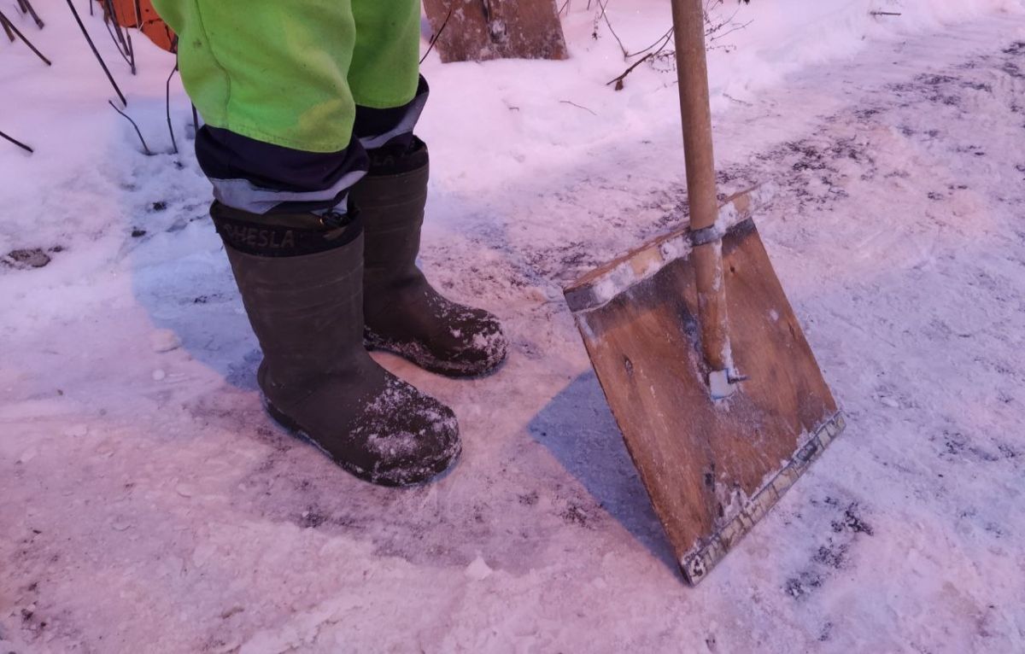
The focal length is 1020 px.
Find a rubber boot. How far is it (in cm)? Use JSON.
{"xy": [329, 348], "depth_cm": 114.9}
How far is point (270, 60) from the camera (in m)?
0.972
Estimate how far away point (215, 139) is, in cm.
102.5
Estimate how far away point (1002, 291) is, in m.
1.463
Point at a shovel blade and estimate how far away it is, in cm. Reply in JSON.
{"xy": [676, 402], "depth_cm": 106.4}
